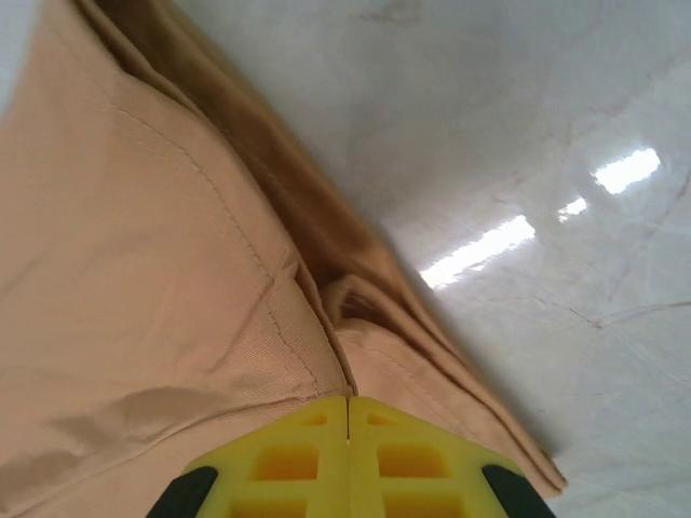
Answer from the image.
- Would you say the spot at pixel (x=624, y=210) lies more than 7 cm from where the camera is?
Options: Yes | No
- Yes
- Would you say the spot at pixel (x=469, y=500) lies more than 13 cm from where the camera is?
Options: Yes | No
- No
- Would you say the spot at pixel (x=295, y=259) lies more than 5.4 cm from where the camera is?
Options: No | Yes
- Yes
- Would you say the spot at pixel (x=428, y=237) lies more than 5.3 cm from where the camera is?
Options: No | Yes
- Yes
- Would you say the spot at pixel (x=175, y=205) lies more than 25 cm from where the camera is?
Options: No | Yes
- No
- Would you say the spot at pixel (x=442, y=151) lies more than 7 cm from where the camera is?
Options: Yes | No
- Yes
